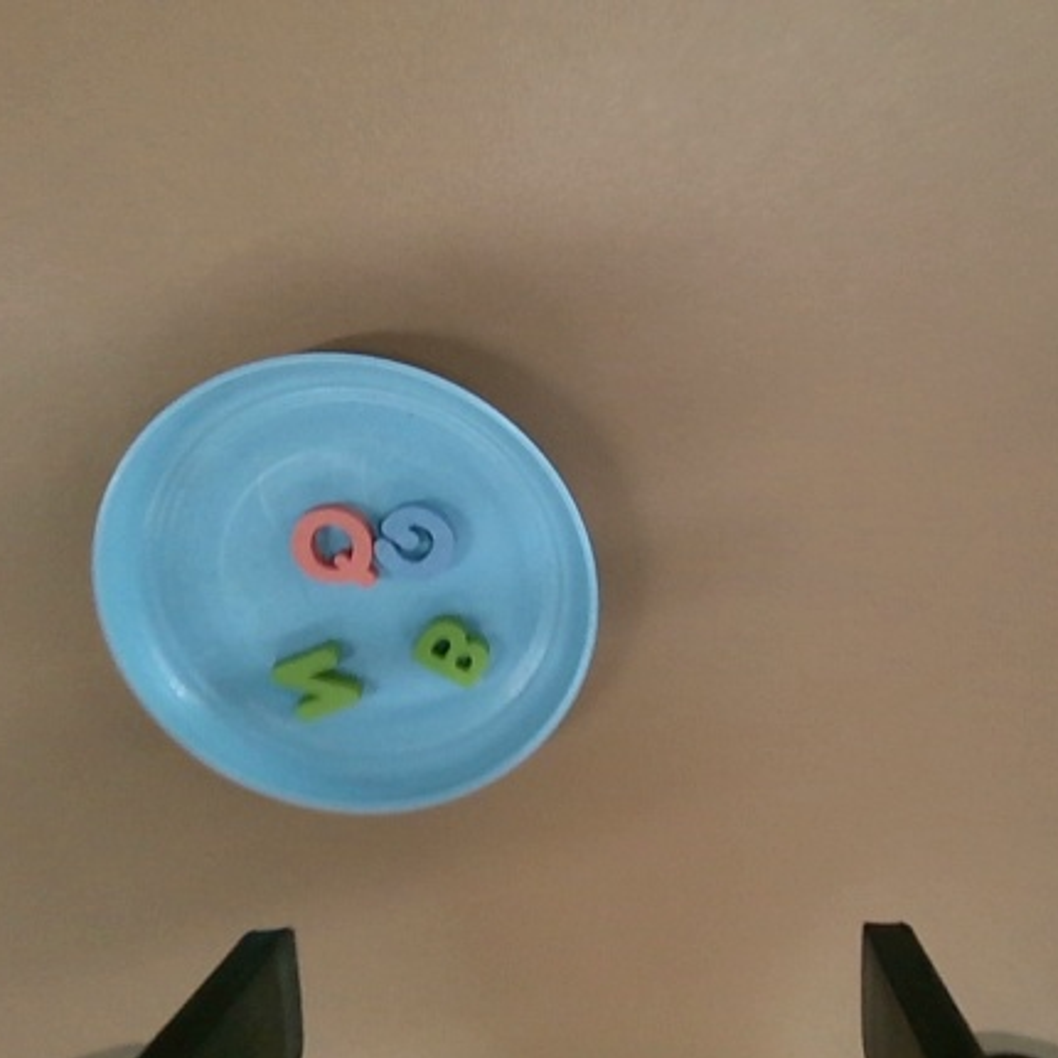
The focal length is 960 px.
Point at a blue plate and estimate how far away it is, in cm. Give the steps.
Location: (207, 601)
Opposite edges: (94, 583), (594, 583)
Size in the image = 594 − 94 = 500 px
Physical size ≈ 19.6 cm
Distance from the camera = focal length × physical size / size in the image = 960 × 19.6 / 500 = 37.6 cm
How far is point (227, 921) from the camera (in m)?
0.47
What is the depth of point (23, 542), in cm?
38.9
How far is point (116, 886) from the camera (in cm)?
45.6
